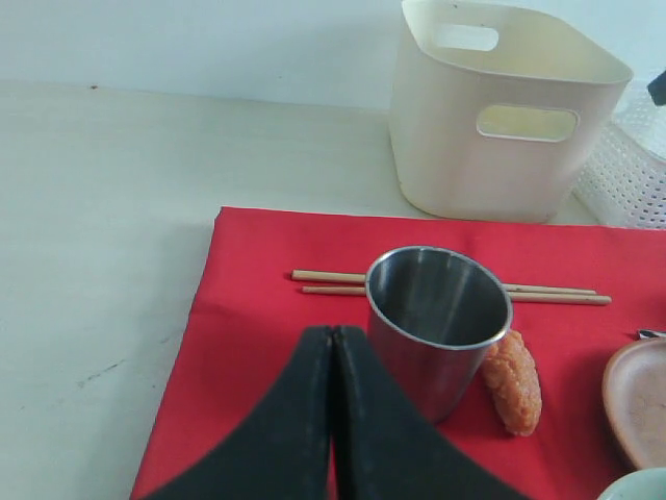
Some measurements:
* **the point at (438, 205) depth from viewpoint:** 18.5 inches.
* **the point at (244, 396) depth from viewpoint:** 11.5 inches.
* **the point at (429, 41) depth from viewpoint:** 23.5 inches.
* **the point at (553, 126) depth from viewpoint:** 20.8 inches.
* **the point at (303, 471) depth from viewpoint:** 2.5 inches.
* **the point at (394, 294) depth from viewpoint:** 12.2 inches.
